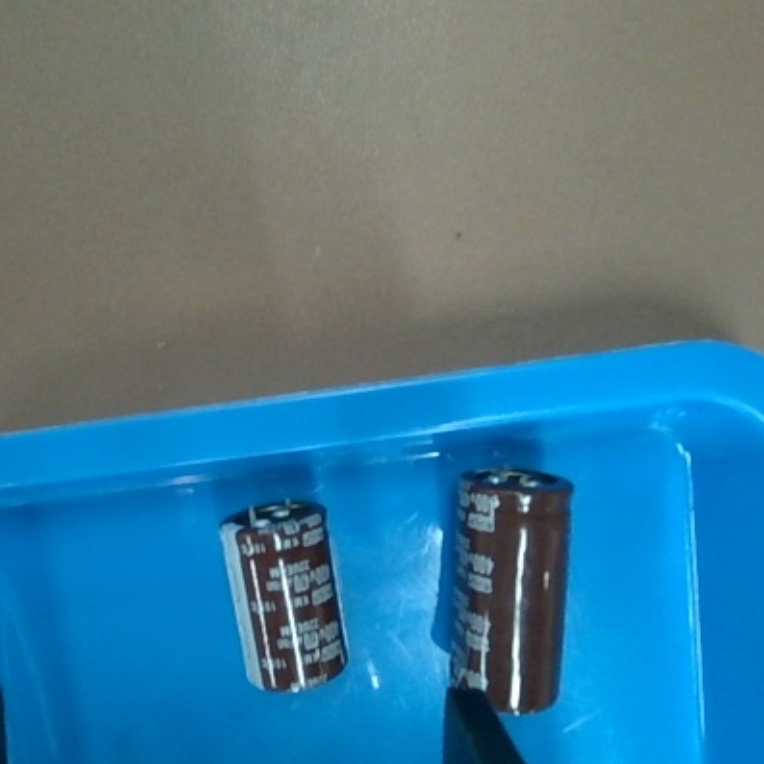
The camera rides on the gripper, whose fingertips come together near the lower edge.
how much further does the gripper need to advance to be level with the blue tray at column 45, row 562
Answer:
2.7 in
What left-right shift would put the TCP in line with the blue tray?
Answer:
2.4 in to the left
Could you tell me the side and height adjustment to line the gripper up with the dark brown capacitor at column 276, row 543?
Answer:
0.4 in to the right, 1.3 in up
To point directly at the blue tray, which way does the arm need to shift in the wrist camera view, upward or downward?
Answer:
up
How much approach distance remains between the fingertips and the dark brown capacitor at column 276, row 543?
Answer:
1.3 in
